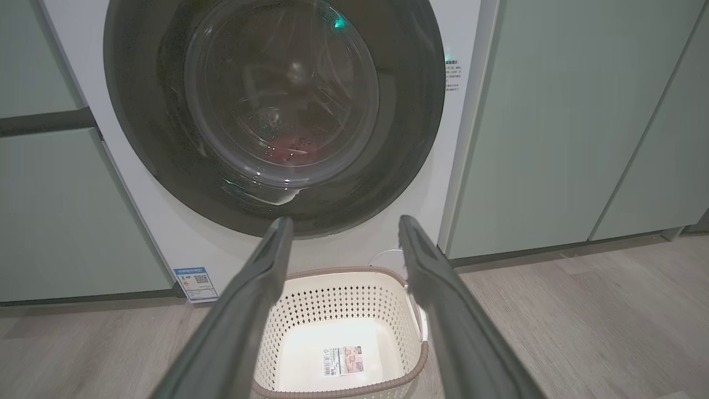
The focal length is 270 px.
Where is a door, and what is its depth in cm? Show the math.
Position in the image: (138, 139)
Edge pixels: (117, 118), (440, 118)
Size in pixels = 440 - 117 = 323 px
Real size ≈ 47.4 cm
Distance = focal length * real size / size in pixels = 270 * 47.4 / 323 = 39.6 cm
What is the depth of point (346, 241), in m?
0.592
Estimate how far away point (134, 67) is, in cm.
35.0
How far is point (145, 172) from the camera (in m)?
0.455
